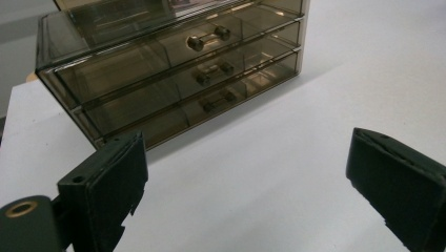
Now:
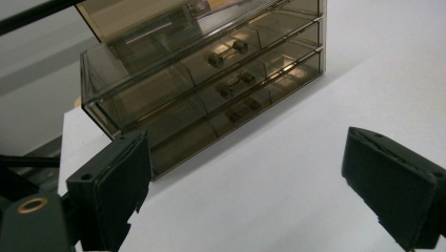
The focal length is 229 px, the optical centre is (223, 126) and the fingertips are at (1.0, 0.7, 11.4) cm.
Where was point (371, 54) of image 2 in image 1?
[343, 61]
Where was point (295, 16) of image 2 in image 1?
[276, 13]
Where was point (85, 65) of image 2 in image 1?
[44, 30]
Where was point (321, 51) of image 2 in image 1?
[298, 52]
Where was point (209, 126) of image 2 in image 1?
[181, 113]
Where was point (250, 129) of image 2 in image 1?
[223, 121]
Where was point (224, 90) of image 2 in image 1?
[201, 77]
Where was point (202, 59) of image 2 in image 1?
[180, 39]
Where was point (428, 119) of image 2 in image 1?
[389, 125]
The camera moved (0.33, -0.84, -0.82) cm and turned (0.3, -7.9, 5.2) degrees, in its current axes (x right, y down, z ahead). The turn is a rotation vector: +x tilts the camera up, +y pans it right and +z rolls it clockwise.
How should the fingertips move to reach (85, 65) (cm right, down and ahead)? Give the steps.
Same point in image 1: (44, 30)
Lens distortion: small
With the camera's turn undone = (44, 30) rotated by (-0.3, 7.9, -5.2) degrees = (84, 54)
Shift in y = 54 − 65 = -11 px
Pixels from centre = 54 − 126 = -72 px
Depth = (focal length × move down − pixels from centre × move ahead) ÷ shift = (229 × (-0.84) − (-72) × (-0.82)) ÷ (-11) = (-192.36 − 59.04) ÷ (-11) = -251.4 ÷ (-11) = 22.9 cm
Right of the camera ≈ -14.0 cm
Down from the camera ≈ -6.1 cm
From the fingertips = (right, down, depth) − fingertips = (-14.0, -6.1, 22.9) − (1.0, 0.7, 11.4) = (-15.0, -6.8, 11.5) cm
Between the fingers? no
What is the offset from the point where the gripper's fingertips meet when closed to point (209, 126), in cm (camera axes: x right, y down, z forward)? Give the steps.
Same point in image 1: (181, 113)
Lens distortion: small
With the camera's turn undone = (181, 113) rotated by (-0.3, 7.9, -5.2) degrees = (212, 117)
Shift in y = 117 − 126 = -9 px, too small to triangulate
Depth ≈ 22.8 cm
Right of the camera = (x − centre x) × depth ÷ focal length = (209 − 223) × 22.8 ÷ 229 = -1.4 cm
Down from the camera = (y − centre y) × depth ÷ focal length = (126 − 126) × 22.8 ÷ 229 = 0.0 cm
From the fingertips = (right, down, depth) − fingertips = (-1.4, 0.0, 22.8) − (1.0, 0.7, 11.4) = (-2.4, -0.7, 11.4) cm
Between the fingers? no
